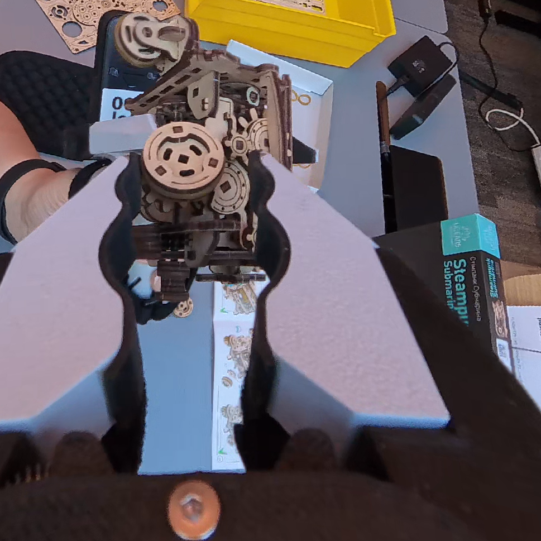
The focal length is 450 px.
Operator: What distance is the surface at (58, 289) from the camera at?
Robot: Estimated at 8.1 centimetres.
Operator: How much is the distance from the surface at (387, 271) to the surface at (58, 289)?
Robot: approx 6.4 centimetres
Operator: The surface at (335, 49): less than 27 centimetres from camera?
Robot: No.
